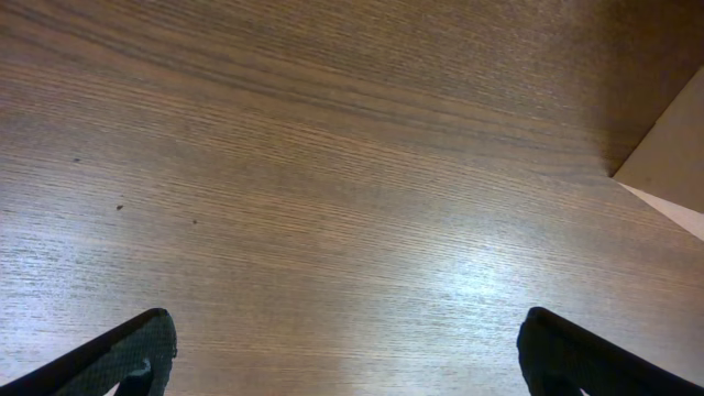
Checking: how far is the spot at pixel column 56, row 121 from my camera right now? 18.2cm
In this image, which is closer: the spot at pixel column 424, row 266 or the spot at pixel column 521, row 51? The spot at pixel column 521, row 51
How much distance separates the camera from the box @ column 671, row 154? 22.7cm
From this vantage point, how far off is the spot at pixel column 311, row 268? 24.0cm
how far between the spot at pixel column 402, row 106 and the box @ column 671, row 154 17.9cm
Could you estimate how far the spot at pixel column 508, row 77 is from the camera? 21.4cm
Estimate the distance that separates the spot at pixel column 521, row 51 and the spot at pixel column 424, row 266. 15.1cm
